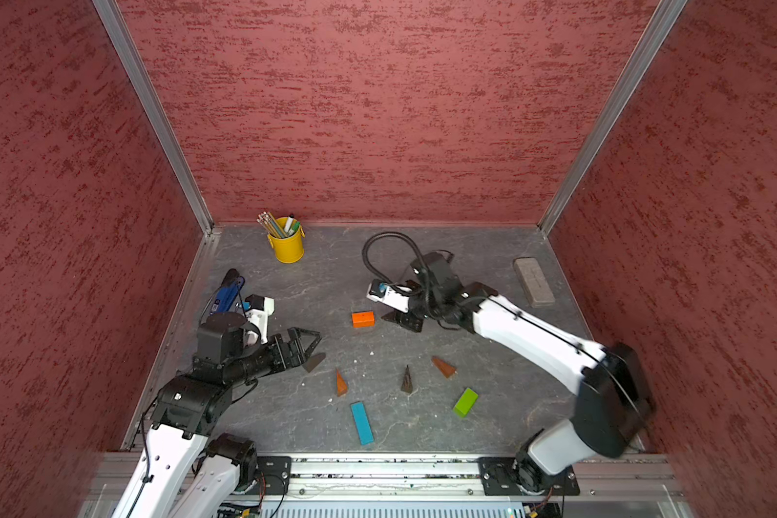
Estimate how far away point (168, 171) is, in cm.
103.6
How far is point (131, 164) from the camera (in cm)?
86.3
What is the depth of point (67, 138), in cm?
67.4
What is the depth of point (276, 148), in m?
1.024
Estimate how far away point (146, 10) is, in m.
0.771
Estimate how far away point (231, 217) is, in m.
1.254
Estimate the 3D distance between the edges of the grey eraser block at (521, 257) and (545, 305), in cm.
16.4
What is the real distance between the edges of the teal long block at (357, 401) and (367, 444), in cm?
9.2
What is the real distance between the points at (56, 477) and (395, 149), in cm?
104.8
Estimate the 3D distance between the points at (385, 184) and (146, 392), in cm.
88.5
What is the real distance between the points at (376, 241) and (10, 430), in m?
0.669
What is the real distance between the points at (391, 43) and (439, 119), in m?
0.233
